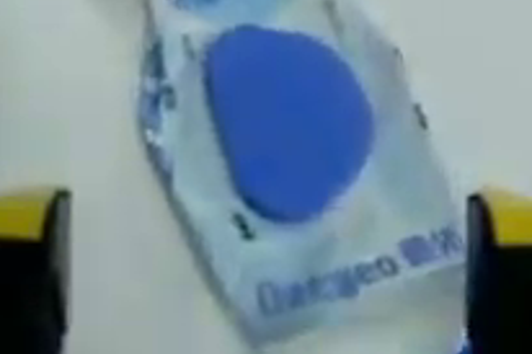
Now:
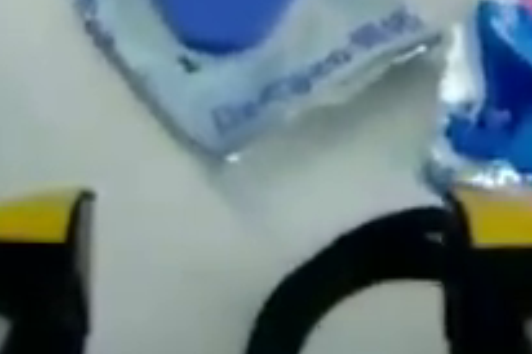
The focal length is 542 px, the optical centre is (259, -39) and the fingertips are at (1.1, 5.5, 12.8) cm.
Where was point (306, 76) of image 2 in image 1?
[352, 277]
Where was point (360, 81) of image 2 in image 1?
[401, 298]
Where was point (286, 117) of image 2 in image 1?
[328, 319]
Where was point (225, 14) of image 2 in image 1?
[288, 178]
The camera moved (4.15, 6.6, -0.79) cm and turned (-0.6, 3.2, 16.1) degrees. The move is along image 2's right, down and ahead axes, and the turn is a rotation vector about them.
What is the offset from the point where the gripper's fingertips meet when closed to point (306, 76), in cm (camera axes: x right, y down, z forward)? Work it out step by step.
In image 1: (352, 277)
Lens distortion: too large to triangulate
Depth by eye: about 19.6 cm
Right of the camera = (x - centre x) * depth / focal length = (306 - 259) * 19.6 / 542 = 1.7 cm
Down from the camera = (y - centre y) * depth / focal length = (76 - (-39)) * 19.6 / 542 = 4.2 cm
Offset = (right, down, depth) - fingertips = (1.7, 4.2, 19.6) - (1.1, 5.5, 12.8) = (0.6, -1.3, 6.8) cm
Between the fingers? no
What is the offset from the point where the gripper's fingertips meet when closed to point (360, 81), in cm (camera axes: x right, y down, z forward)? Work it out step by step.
In image 1: (401, 298)
Lens distortion: too large to triangulate
Depth by eye: about 18.7 cm
Right of the camera: about 3.6 cm
Down from the camera: about 4.3 cm
Offset = (right, down, depth) - fingertips = (3.6, 4.3, 18.7) - (1.1, 5.5, 12.8) = (2.5, -1.2, 5.9) cm
Between the fingers? no
